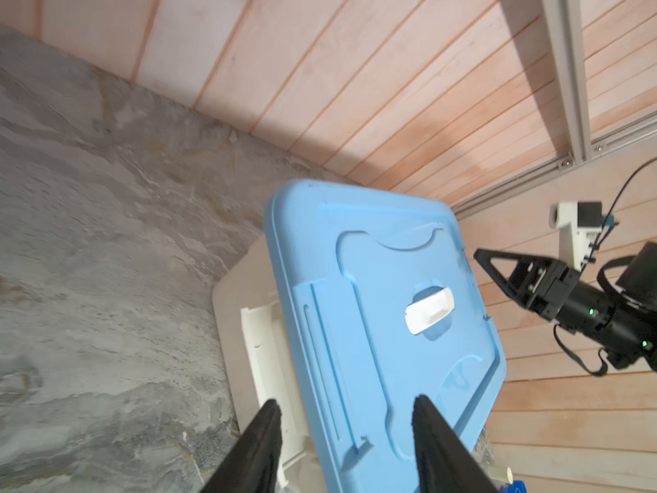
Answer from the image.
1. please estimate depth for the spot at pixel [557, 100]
Approx. 480 millimeters
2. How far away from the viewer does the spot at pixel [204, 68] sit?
Approx. 334 millimeters
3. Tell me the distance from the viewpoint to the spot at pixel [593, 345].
Approx. 576 millimeters
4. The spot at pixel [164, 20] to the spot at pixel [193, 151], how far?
Approx. 120 millimeters
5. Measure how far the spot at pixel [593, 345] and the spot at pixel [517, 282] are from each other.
Approx. 444 millimeters
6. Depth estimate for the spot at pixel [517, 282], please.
Approx. 351 millimeters
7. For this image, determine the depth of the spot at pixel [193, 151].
Approx. 356 millimeters
